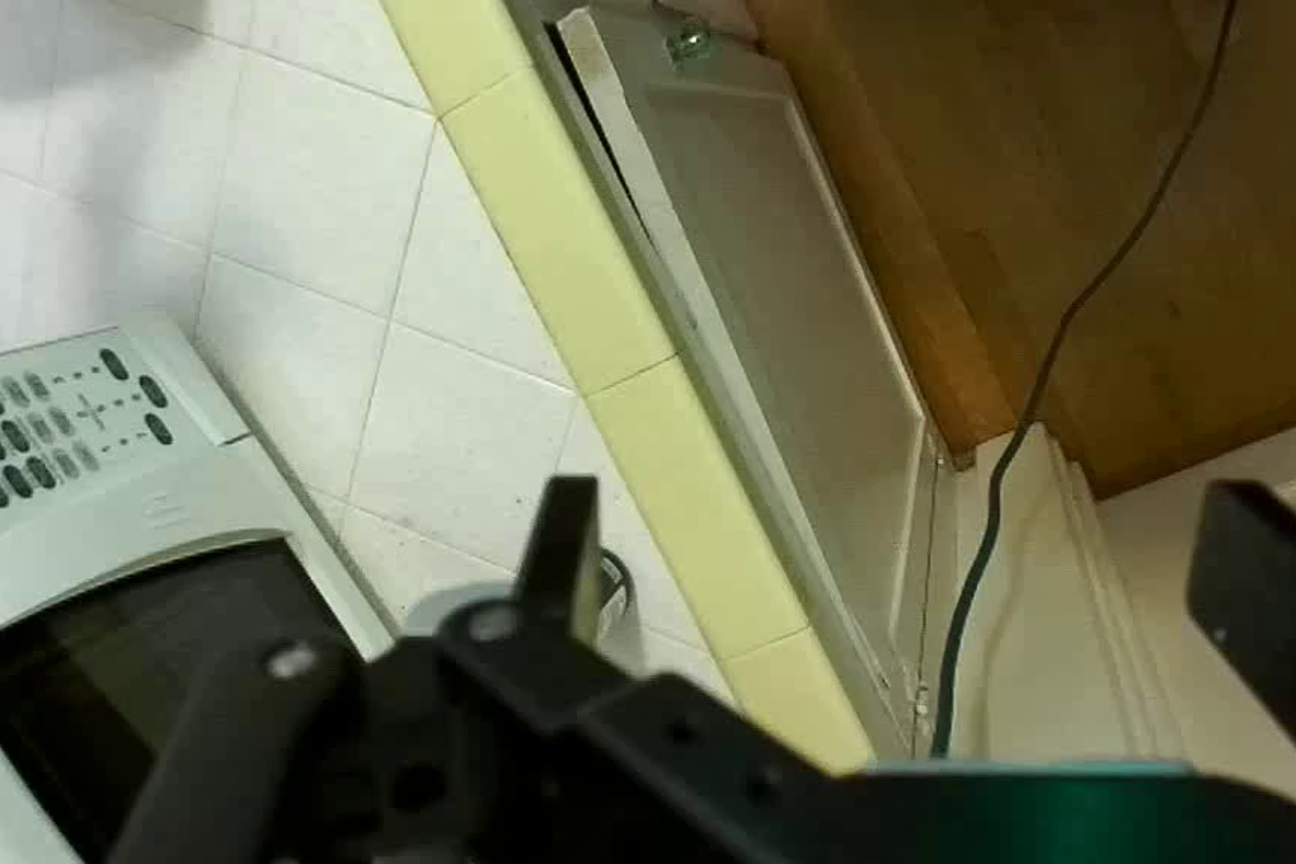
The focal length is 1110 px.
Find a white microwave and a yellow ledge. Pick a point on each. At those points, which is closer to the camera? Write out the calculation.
White microwave: pixel (12, 530), depth: about 43.2 cm
Yellow ledge: pixel (509, 108), depth: about 53.8 cm
Comparison: 43.2 < 53.8
Answer: white microwave
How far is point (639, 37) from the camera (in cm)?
71.0
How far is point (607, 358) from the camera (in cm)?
56.1
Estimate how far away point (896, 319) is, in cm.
140.6
